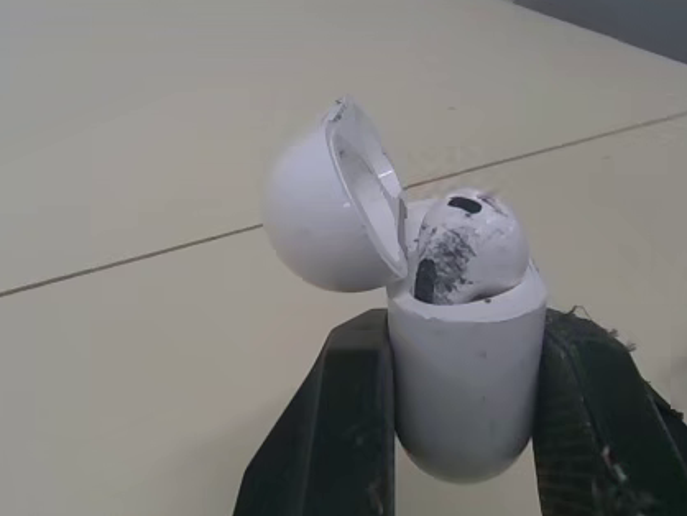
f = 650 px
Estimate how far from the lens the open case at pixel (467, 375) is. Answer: approximately 0.075 meters
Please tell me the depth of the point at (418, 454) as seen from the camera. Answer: approximately 0.083 meters
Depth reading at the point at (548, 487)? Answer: approximately 0.075 meters
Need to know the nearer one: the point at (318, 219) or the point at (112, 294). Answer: the point at (318, 219)
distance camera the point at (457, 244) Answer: approximately 0.074 meters
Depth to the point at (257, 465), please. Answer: approximately 0.067 meters
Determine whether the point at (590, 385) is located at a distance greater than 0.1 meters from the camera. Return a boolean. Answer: false
